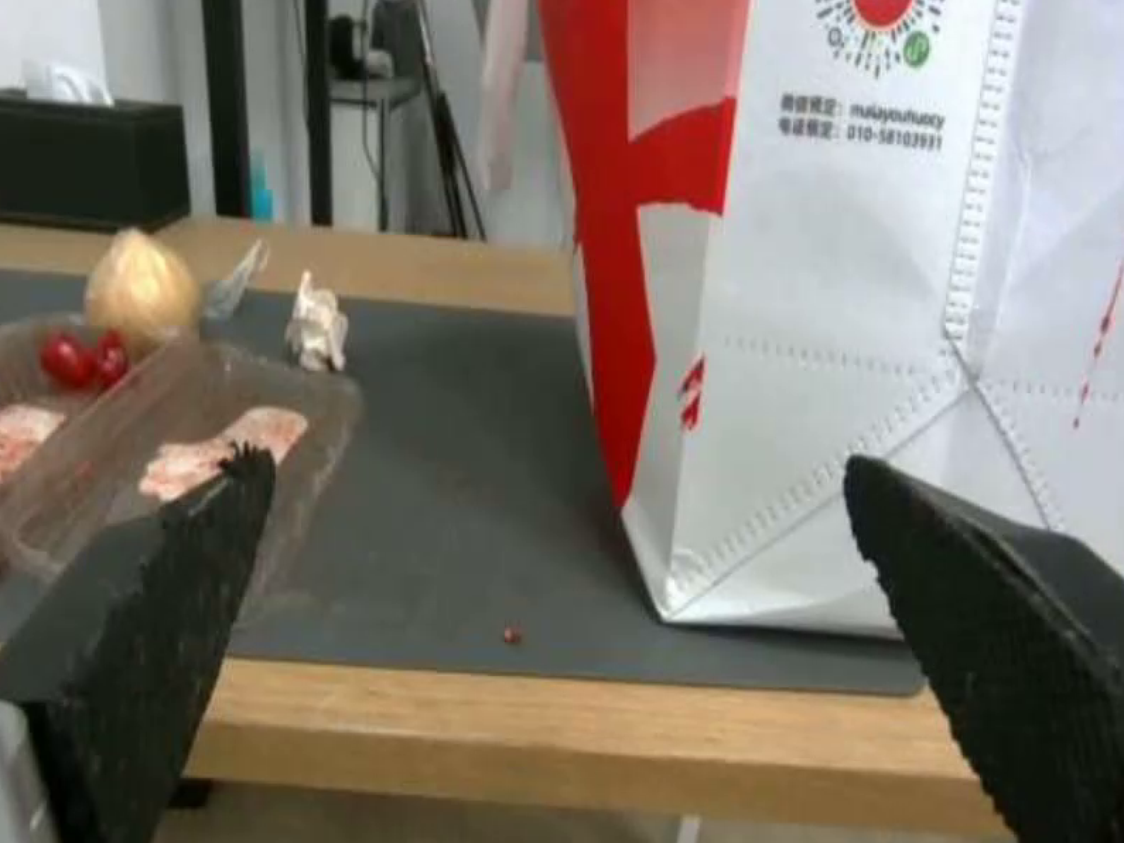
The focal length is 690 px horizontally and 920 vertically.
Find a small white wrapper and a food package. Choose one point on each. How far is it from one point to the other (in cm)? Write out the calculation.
Small white wrapper: at (318, 328), depth ≈ 48.9 cm
Food package: at (880, 191), depth ≈ 25.0 cm
Offset across the image ≈ 27.1 cm
Depth offset = 48.9 - 25.0 = 23.9 cm
Straight-line distance = sqrt(offset across the image^2 + depth offset^2) = sqrt(27.1^2 + 23.9^2) = 36.1 cm
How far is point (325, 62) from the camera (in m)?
1.51
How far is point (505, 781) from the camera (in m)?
0.26
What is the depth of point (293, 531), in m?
0.34
